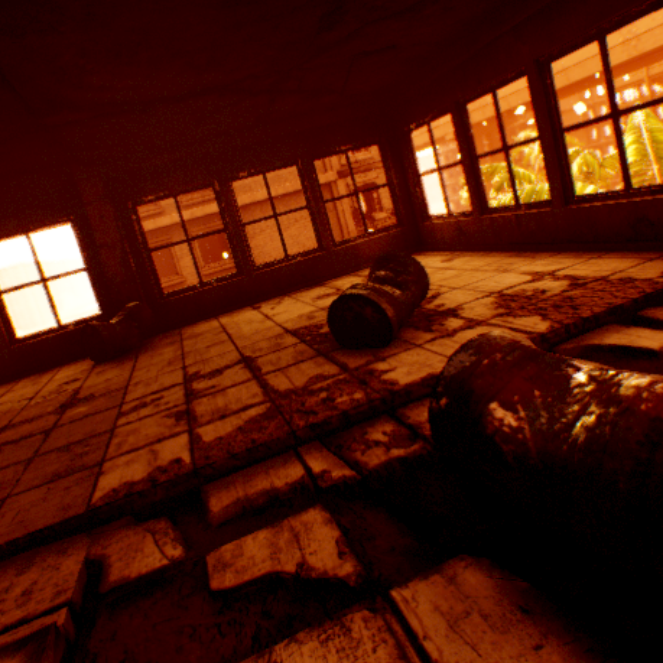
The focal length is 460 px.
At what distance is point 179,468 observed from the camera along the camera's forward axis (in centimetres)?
251

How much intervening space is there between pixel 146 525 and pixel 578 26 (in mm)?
5196

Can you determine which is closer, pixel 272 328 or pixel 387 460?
pixel 387 460

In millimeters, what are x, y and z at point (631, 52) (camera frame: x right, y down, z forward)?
(24819, -23384, 38791)

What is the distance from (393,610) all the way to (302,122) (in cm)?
677

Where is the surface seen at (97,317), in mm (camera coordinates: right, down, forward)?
(-3473, -229, 6536)

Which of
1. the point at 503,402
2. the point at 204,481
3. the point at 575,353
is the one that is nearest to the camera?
the point at 503,402

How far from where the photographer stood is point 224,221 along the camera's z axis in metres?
6.93

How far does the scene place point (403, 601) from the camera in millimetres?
1548

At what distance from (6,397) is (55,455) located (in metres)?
2.87

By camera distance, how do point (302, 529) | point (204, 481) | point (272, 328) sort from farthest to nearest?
1. point (272, 328)
2. point (204, 481)
3. point (302, 529)

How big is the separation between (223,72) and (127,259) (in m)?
3.28

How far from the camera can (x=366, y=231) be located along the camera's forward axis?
7755 millimetres

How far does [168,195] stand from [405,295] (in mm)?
4497

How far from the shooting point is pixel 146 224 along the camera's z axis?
18.3 m

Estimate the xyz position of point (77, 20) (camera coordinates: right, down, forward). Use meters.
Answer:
(-1.53, -1.87, 2.46)

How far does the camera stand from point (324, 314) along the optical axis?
17.0ft

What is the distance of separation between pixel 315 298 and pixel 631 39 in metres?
46.9

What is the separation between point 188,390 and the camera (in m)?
3.76

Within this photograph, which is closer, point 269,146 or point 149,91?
point 149,91

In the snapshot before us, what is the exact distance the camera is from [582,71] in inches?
1694

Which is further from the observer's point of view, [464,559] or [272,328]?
[272,328]

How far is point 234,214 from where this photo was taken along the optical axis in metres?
6.89
